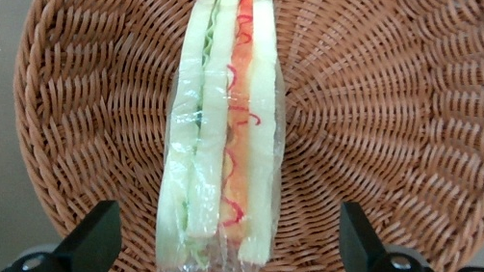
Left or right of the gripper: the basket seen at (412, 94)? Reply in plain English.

Looks like right.

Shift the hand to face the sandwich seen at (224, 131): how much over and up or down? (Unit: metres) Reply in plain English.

0.003 m left and 0.034 m up should do it.

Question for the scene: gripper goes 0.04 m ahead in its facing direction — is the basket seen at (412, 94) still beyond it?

Yes

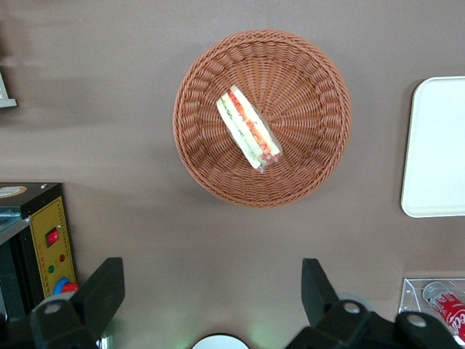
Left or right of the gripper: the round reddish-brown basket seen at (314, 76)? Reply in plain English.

Looks like right.

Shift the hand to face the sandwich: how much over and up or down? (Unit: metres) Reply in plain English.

0.032 m right and 0.060 m up should do it.

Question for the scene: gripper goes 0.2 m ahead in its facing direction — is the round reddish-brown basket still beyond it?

Yes

